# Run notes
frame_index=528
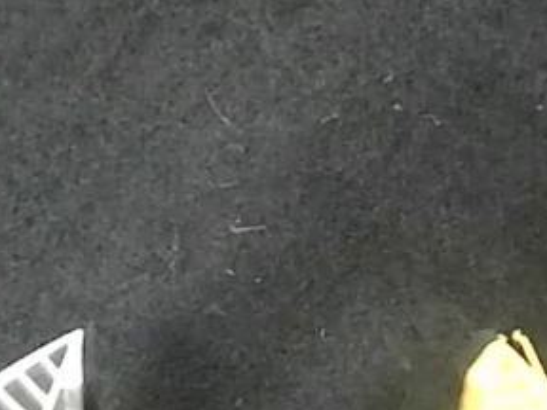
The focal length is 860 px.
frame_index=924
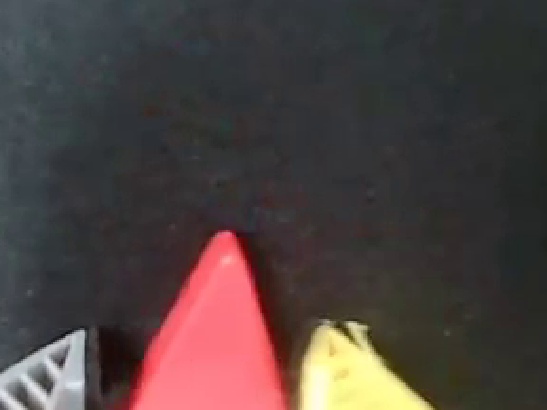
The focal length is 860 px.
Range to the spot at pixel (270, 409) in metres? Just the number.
0.111

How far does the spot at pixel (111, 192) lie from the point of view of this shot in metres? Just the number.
0.097

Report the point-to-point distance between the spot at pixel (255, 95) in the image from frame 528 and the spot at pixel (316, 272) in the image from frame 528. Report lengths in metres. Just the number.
0.032

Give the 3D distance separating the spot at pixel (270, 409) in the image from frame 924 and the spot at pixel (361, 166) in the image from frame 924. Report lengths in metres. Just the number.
0.034

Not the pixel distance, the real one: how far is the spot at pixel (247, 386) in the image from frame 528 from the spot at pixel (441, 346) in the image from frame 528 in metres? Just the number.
0.034

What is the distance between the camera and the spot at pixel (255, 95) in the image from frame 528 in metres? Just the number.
0.150

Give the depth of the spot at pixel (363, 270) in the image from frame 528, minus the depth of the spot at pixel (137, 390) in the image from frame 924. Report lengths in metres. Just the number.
0.043

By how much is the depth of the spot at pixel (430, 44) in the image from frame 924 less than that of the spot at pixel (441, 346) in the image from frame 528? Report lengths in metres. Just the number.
0.057

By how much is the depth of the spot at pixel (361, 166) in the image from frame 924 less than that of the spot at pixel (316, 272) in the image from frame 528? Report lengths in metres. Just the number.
0.049

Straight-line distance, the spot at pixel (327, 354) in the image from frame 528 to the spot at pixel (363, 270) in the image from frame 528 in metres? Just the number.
0.016

